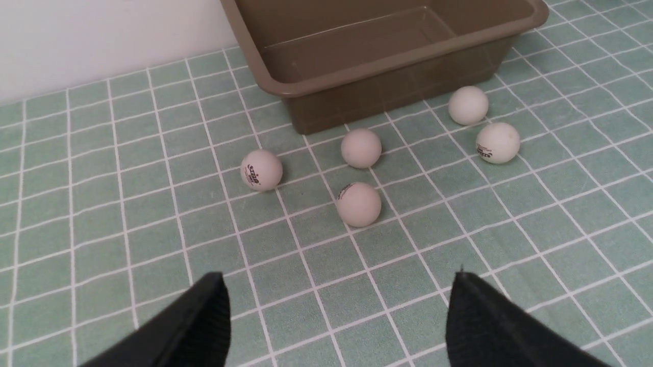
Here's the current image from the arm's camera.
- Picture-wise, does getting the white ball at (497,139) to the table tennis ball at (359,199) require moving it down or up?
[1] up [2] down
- 2
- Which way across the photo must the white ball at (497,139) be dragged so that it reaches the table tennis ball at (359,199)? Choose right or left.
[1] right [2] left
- 2
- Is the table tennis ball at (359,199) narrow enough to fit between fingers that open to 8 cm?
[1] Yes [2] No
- 1
